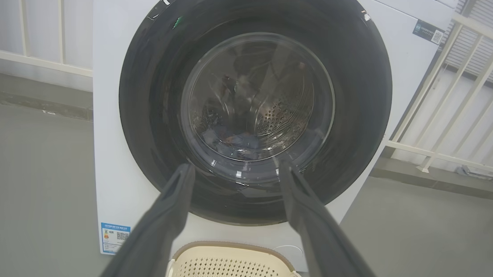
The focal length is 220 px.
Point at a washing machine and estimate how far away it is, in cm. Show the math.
Location: (261, 66)
Edge pixels: (94, 121), (398, 121)
Apparent size = 398 − 94 = 304 px
Real size ≈ 60.8 cm
Depth = focal length × real size / apparent size = 220 × 60.8 / 304 = 44.0 cm
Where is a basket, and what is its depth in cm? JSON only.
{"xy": [215, 267], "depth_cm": 56.9}
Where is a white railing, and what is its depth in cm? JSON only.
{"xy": [429, 152], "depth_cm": 143.1}
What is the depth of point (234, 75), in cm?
41.1
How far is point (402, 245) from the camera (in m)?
0.93
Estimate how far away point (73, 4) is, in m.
0.96
